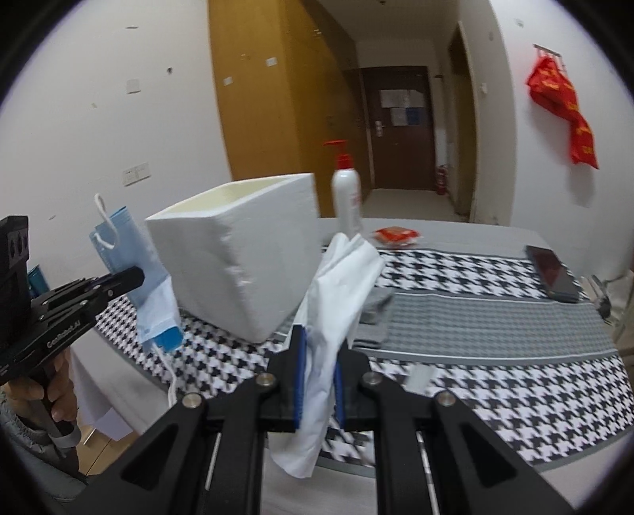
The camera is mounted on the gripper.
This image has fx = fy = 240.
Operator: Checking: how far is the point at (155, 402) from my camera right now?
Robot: The point at (155, 402) sits about 0.20 m away.
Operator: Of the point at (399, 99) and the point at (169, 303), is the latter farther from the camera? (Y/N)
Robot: N
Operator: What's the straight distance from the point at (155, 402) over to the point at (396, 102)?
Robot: I'd say 4.04 m.
